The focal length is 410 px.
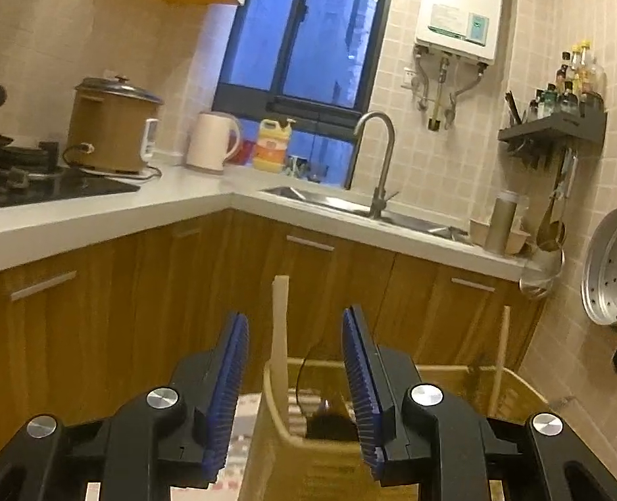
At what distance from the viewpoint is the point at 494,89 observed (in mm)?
1498

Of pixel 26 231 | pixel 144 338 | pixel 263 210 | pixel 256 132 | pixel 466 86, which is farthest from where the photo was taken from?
pixel 256 132

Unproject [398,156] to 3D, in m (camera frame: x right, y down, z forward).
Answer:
(0.384, -0.392, 1.650)

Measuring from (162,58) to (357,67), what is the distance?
853 millimetres

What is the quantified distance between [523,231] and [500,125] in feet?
1.616

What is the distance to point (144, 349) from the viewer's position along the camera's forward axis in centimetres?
88.6

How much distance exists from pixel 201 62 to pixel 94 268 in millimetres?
1222

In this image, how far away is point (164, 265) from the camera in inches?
35.08

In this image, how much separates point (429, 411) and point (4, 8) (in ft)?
3.917

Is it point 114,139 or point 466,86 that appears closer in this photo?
point 114,139

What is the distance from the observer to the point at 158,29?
1411 millimetres

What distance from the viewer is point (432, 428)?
0.073 metres

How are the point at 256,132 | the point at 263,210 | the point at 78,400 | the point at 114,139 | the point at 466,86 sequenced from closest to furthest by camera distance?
1. the point at 78,400
2. the point at 114,139
3. the point at 263,210
4. the point at 466,86
5. the point at 256,132

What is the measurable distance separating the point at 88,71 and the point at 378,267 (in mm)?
1138

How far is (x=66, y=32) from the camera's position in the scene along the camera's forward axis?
3.084ft

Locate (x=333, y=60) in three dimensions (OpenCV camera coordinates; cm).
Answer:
(11.9, -85.1, 168.1)

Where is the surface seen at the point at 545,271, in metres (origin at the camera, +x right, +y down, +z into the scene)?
(0.700, 0.074, 1.049)

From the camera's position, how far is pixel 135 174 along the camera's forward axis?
1.055 m

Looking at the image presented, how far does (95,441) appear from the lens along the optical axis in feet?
0.221

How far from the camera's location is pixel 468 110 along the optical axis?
1547 mm

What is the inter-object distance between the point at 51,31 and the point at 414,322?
1.404 metres

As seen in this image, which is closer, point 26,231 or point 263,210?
point 26,231

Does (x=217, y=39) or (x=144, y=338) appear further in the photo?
(x=217, y=39)
